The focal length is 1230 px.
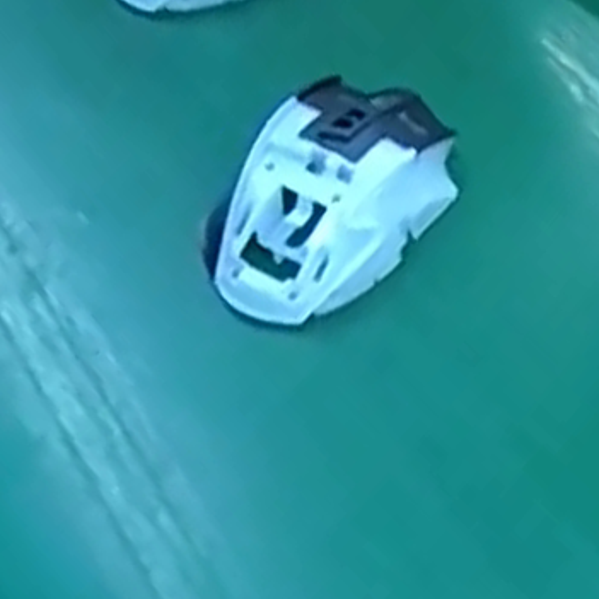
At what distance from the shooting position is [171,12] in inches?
21.16

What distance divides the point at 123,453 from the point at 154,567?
0.136ft

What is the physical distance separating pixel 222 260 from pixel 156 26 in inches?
6.09

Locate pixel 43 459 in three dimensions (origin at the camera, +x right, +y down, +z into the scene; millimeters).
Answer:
(-84, 53, 404)

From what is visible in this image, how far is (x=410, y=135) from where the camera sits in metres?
0.447

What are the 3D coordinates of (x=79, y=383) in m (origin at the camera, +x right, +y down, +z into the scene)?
(-0.074, 0.028, 0.416)

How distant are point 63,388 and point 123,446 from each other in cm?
3.2

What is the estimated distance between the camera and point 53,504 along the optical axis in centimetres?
39.4

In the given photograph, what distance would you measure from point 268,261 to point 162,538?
0.358ft

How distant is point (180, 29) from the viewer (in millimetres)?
541

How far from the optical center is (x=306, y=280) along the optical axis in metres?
0.425

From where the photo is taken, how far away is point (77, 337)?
43.2cm

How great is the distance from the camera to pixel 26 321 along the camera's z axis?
1.418ft

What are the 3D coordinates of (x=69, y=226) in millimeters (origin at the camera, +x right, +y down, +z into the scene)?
(-86, -27, 466)

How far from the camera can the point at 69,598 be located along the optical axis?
37.3 centimetres

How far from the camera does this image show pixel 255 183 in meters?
0.435

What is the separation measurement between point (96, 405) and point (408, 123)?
153mm
